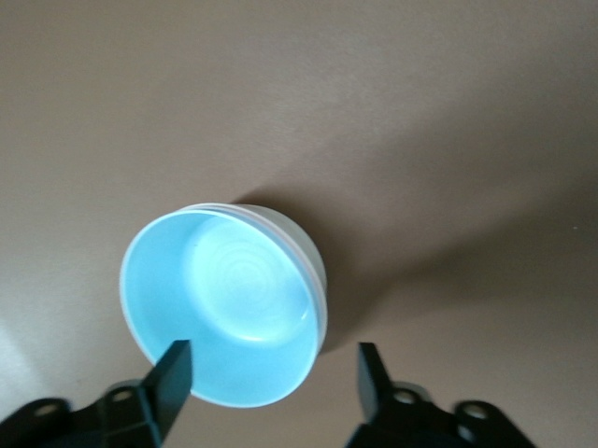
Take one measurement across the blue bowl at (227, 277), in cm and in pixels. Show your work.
Real span: about 12.0 cm
Opposite edges: (122, 305), (325, 305)
Span in pixels = 325 - 122 = 203 px
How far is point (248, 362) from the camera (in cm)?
23.2
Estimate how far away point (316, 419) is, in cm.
27.1
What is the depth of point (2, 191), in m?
0.315
